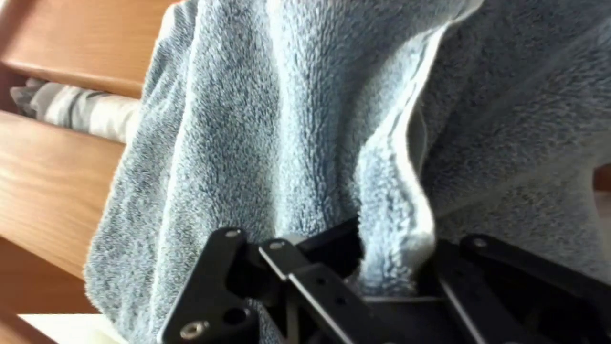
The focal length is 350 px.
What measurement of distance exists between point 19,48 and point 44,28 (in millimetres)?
44

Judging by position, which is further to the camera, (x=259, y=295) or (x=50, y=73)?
(x=50, y=73)

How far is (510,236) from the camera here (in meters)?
0.149

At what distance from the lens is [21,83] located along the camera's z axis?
1.587 ft

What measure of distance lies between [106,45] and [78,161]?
0.145m

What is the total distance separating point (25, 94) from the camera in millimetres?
470

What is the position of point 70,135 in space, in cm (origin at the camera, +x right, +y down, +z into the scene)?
(-25.6, -4.1, 37.8)

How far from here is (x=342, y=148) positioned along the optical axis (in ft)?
0.492

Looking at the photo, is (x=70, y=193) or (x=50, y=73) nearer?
(x=70, y=193)

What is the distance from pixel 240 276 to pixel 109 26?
1.402ft

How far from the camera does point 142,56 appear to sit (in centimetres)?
38.0

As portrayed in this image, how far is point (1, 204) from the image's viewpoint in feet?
1.244

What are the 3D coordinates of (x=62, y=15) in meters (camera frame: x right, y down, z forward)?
(-0.321, -0.209, 0.460)

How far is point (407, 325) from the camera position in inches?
2.97

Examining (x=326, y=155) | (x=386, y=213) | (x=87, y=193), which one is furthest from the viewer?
(x=87, y=193)

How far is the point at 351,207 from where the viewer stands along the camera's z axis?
14.9 cm

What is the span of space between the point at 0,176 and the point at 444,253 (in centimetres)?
47.9
